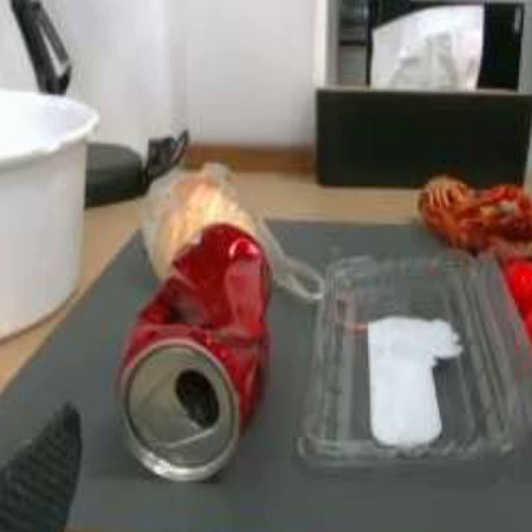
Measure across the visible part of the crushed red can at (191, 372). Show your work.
Physical size: about 13.2 cm
Edges: (152, 472), (248, 233)
Size in the image = sqrt((248 - 152)^2 + (472 - 233)^2) = 258 px
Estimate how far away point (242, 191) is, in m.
0.757
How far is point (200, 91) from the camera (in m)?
0.834
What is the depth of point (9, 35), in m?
0.879
